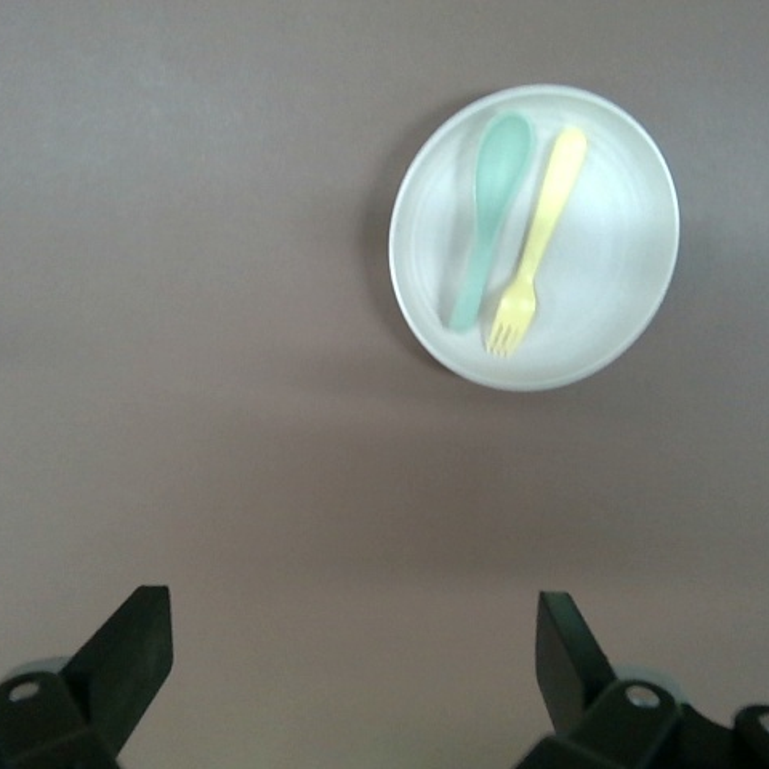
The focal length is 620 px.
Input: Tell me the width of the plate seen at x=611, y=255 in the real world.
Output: approx. 8.0 inches
